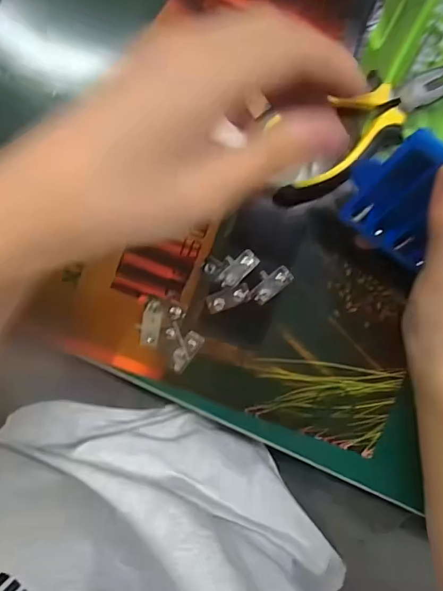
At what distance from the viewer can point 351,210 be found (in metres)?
0.245

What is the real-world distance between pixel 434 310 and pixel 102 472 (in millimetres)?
285

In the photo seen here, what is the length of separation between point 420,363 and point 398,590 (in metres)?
0.306

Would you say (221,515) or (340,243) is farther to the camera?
(221,515)

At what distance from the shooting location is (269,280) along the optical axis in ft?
0.973

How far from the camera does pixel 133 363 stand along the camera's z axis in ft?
0.984

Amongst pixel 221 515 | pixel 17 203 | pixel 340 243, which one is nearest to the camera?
pixel 17 203

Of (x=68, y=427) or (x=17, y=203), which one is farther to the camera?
(x=68, y=427)

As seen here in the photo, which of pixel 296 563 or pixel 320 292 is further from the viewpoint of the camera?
pixel 296 563

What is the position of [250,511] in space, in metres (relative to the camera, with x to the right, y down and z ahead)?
(0.027, 0.199, 0.393)

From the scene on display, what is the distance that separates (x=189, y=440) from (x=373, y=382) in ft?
0.596

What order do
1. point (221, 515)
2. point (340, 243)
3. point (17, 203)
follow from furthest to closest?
point (221, 515)
point (340, 243)
point (17, 203)

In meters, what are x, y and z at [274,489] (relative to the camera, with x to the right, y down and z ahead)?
(0.050, 0.184, 0.404)

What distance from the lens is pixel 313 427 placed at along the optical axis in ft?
1.005

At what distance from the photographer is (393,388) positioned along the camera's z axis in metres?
0.302

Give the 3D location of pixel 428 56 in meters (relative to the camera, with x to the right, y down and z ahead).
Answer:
(0.138, -0.160, 0.284)

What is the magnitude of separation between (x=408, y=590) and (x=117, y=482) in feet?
1.010

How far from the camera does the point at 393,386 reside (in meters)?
0.302

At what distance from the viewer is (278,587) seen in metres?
0.299

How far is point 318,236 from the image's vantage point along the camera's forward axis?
29.2 centimetres

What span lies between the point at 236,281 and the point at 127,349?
0.294 ft

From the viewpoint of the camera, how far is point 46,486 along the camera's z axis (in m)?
0.293
